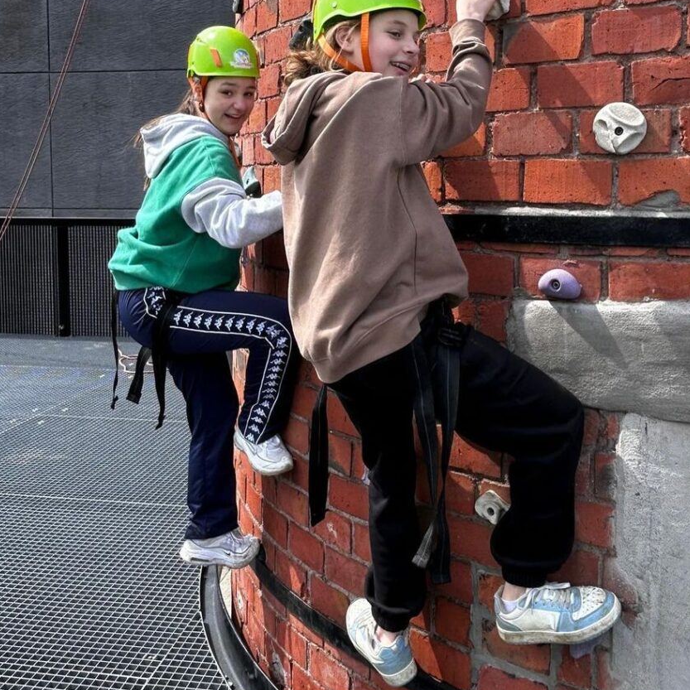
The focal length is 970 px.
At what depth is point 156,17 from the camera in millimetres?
14758

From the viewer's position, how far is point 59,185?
15.3 m

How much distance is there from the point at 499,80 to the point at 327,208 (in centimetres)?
51

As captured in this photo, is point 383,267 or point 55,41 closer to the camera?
point 383,267

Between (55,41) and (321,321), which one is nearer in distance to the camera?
(321,321)

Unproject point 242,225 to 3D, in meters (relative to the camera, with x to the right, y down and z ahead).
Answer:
(-0.28, -0.33, 2.69)

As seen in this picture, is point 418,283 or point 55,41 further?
point 55,41

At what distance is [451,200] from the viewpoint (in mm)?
2379

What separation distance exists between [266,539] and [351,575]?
60 cm

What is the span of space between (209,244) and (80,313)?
866cm

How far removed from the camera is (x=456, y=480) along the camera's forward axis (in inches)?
96.1

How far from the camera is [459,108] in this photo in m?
2.09

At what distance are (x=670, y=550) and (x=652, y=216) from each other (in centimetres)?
72

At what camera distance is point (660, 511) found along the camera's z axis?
6.95 feet

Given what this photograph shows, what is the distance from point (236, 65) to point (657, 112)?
143cm

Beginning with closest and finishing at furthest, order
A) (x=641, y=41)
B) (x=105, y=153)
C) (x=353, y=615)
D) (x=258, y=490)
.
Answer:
(x=641, y=41) → (x=353, y=615) → (x=258, y=490) → (x=105, y=153)

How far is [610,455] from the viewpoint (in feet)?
7.18

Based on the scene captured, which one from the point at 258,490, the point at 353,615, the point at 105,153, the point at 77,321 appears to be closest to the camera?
the point at 353,615

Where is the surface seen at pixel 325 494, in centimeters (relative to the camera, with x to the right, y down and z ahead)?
(-5, 40, 260)

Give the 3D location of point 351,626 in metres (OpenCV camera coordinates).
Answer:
(0.02, 0.73, 2.56)

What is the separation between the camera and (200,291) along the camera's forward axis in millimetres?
3057

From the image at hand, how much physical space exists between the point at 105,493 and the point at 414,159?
3530 millimetres

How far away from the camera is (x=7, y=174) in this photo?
50.5 ft
